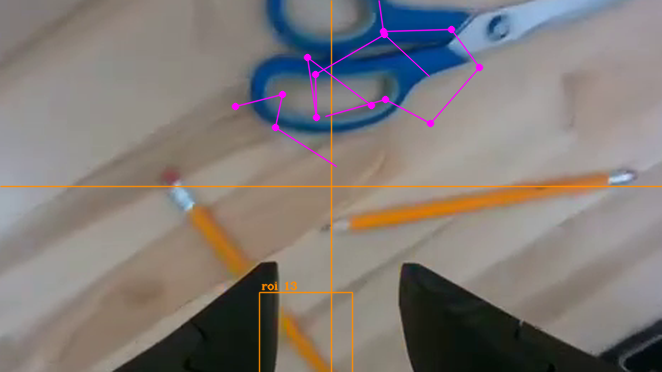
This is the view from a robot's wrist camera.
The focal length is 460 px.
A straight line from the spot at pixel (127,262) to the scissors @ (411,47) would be 15 cm long.
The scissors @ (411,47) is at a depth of 17 cm.
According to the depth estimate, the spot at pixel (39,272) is 18 cm from the camera.
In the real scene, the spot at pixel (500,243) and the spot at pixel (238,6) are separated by 16 cm, point to point.
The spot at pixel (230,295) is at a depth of 8 cm.
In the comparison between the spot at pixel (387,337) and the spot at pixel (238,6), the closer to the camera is the spot at pixel (238,6).
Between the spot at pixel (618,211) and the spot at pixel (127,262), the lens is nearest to the spot at pixel (127,262).
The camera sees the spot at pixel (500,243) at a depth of 23 cm.
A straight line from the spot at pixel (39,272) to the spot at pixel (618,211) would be 28 cm long.
